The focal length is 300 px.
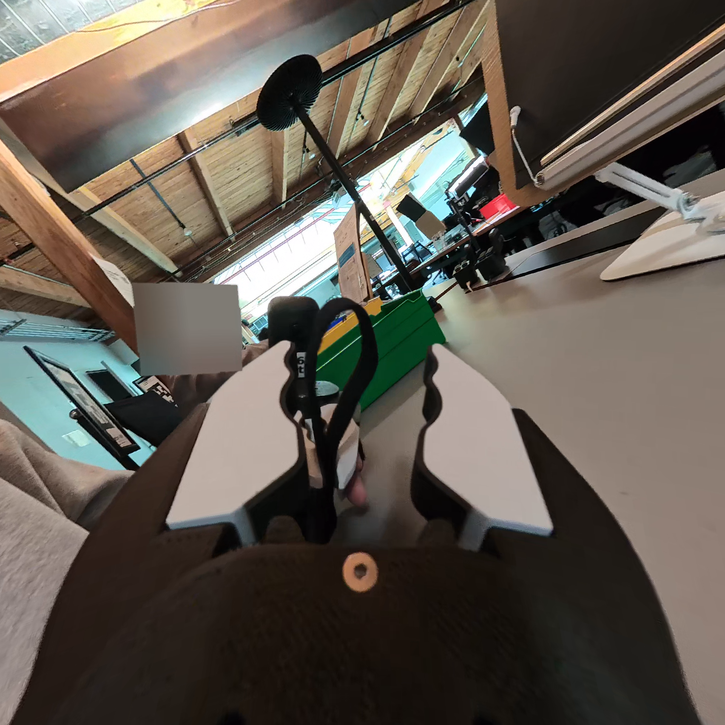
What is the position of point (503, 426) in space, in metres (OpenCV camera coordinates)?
(0.040, 0.018, 0.086)

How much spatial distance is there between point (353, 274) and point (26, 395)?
13.874 ft

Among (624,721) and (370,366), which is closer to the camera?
(624,721)

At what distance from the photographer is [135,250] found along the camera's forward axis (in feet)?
15.484

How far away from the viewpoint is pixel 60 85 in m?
1.765

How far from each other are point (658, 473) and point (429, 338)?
382mm

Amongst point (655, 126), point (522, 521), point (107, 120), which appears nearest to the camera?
point (522, 521)

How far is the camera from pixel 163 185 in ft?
12.773

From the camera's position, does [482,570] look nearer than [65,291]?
Yes

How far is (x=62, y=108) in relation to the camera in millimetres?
1774

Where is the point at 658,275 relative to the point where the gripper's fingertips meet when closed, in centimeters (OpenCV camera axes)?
(28.9, -7.8, 15.1)

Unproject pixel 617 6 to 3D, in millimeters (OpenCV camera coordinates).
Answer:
(199, -278, 237)

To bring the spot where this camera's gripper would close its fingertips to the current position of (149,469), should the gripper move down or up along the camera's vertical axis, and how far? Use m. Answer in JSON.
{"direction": "down", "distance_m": 0.032}

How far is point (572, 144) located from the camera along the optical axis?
0.291 meters

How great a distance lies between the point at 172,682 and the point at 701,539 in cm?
18.3

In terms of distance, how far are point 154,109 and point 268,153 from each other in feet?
10.857

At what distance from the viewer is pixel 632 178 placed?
1.052 ft

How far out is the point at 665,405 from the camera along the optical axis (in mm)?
179

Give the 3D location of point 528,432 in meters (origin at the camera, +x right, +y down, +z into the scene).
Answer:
(0.046, 0.019, 0.084)

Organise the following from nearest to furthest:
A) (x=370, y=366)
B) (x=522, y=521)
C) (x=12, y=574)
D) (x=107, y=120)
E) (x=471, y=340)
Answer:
(x=522, y=521) → (x=370, y=366) → (x=12, y=574) → (x=471, y=340) → (x=107, y=120)

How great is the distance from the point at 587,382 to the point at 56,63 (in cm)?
294.4

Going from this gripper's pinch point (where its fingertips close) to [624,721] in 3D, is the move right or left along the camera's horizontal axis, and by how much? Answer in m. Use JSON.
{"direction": "right", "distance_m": 0.032}

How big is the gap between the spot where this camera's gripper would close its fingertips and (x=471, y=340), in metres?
0.359

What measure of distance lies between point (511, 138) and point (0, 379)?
16.184ft

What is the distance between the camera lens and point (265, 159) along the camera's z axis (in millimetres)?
4828

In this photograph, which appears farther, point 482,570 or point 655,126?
point 655,126

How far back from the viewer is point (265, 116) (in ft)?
5.197
